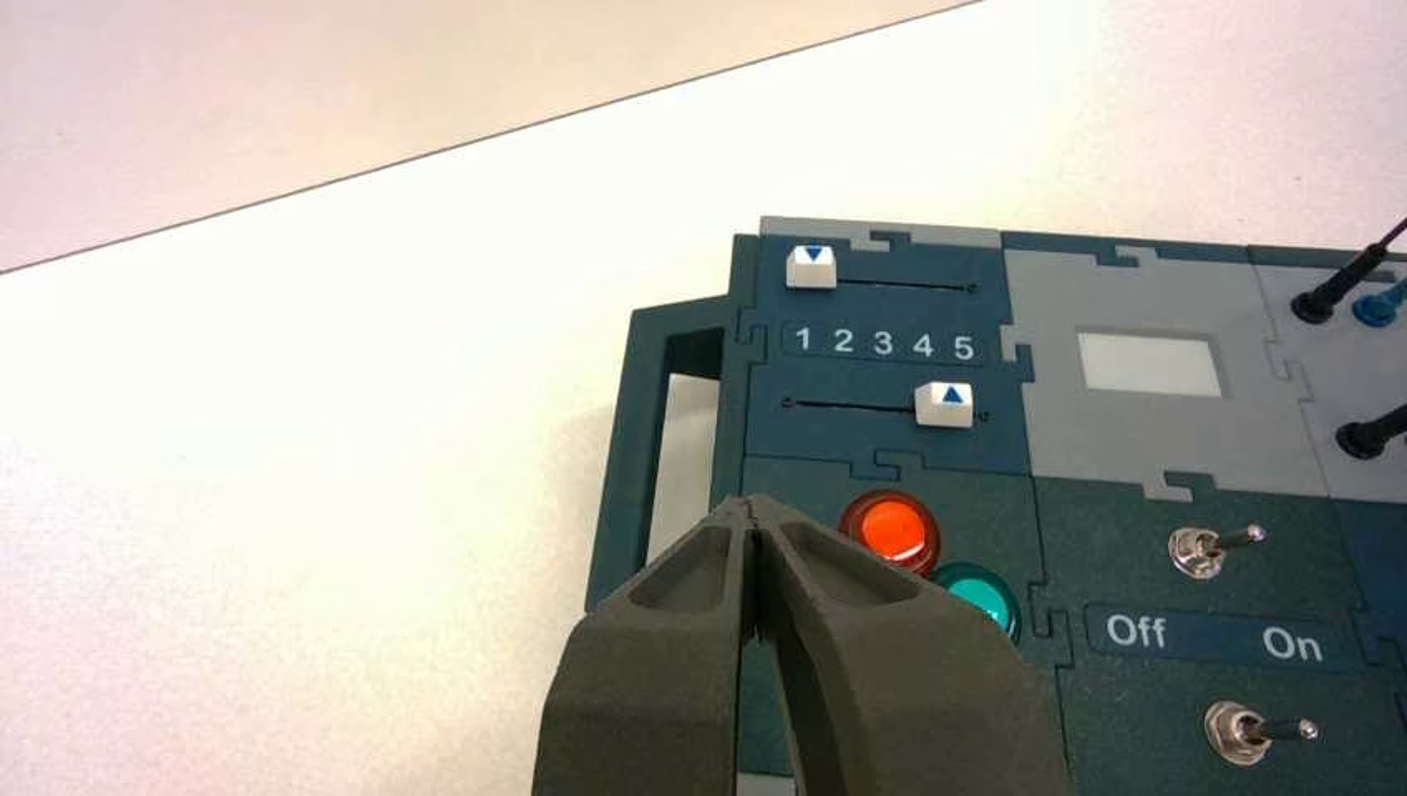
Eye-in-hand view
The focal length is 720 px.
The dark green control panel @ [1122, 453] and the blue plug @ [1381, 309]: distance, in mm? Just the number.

125

